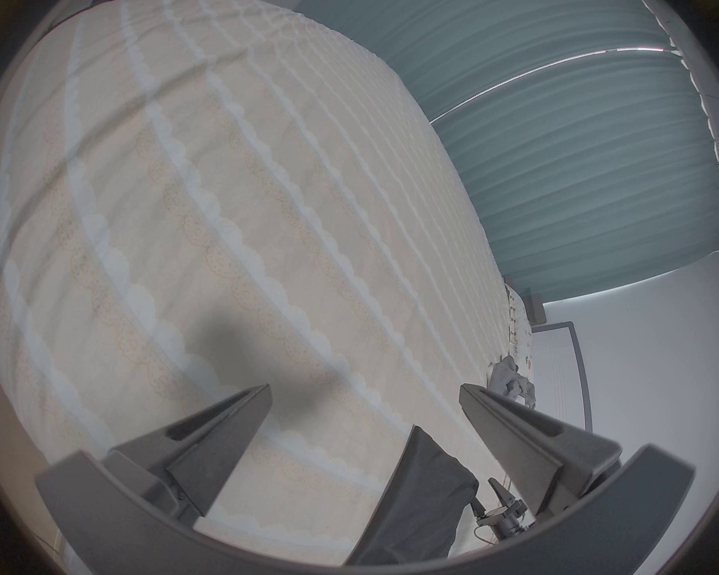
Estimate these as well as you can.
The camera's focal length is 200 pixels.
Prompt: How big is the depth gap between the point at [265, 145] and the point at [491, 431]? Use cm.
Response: 10.7 centimetres

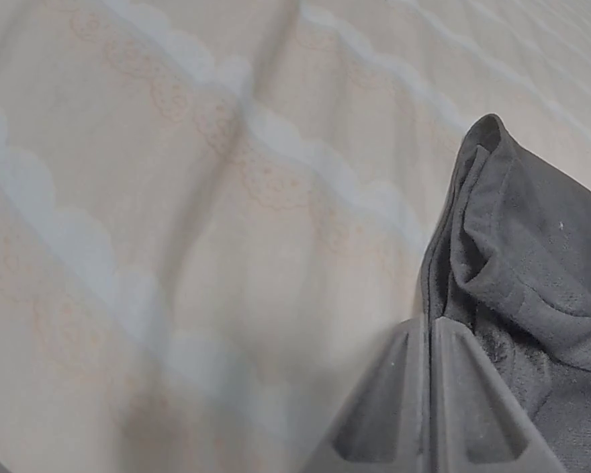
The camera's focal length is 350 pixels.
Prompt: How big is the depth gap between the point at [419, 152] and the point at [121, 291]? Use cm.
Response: 4.2 centimetres

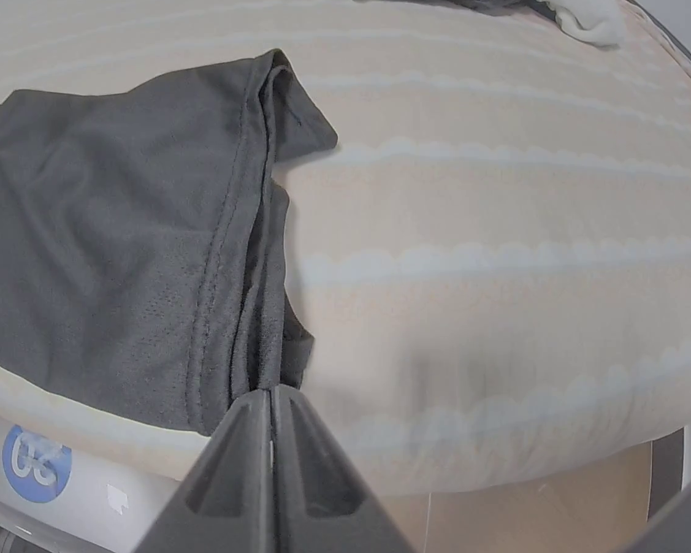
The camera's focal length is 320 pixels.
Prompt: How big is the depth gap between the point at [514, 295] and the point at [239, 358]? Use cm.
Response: 5.0 centimetres

